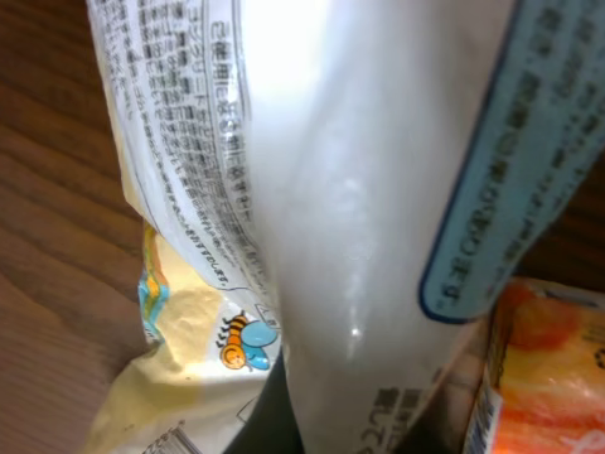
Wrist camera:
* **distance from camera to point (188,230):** 8.4 centimeters
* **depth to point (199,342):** 10.9 centimeters
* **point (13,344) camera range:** 15.4 centimeters
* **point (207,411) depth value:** 10.3 centimeters
